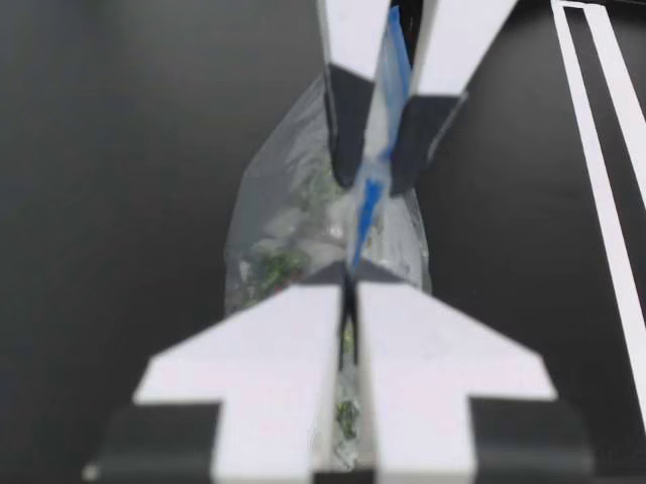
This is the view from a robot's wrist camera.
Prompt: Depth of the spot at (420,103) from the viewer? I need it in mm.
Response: 159 millimeters

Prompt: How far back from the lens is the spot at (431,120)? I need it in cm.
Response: 16.2 centimeters

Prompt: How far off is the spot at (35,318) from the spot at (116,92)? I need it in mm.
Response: 170 millimeters

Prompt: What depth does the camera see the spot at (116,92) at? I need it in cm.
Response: 40.2 centimeters

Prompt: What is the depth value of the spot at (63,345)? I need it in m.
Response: 0.280 meters

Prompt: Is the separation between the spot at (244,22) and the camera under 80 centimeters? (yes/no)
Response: yes

